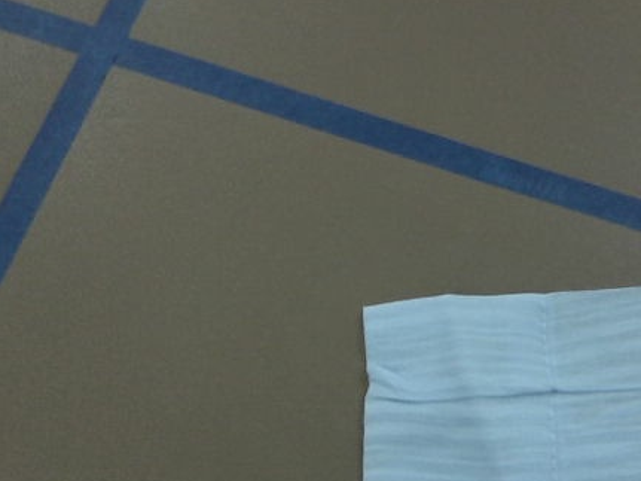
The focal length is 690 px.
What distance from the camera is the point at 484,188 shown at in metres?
0.192

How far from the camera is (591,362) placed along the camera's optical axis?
17.3 centimetres

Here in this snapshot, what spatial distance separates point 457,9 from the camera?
21.3 centimetres

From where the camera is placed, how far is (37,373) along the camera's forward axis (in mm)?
174

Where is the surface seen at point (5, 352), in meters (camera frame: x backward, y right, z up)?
(-0.176, -0.077, -0.028)

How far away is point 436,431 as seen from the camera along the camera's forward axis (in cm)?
16.7

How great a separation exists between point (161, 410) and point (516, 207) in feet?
0.354

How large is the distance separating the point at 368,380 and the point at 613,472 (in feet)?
0.213

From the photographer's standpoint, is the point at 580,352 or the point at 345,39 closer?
the point at 580,352

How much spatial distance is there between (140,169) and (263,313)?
0.174ft

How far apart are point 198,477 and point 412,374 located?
57 mm

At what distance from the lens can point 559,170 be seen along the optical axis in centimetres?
19.4

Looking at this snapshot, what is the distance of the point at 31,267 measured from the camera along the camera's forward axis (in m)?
0.184

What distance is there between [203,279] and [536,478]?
0.321 ft

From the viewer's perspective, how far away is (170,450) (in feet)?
0.548

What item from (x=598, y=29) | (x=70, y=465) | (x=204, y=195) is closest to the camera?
(x=70, y=465)

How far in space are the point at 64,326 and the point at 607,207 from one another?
0.486 ft

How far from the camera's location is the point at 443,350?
0.174 metres

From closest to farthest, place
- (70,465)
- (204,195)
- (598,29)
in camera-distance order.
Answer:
(70,465) < (204,195) < (598,29)

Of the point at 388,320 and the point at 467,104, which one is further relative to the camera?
the point at 467,104

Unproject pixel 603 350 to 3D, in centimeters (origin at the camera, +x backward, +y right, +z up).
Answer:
(-17.4, 7.4, -2.9)

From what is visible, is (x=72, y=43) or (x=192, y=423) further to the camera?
(x=72, y=43)

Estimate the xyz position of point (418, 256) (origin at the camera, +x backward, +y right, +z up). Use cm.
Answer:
(-18.4, 2.6, -0.4)
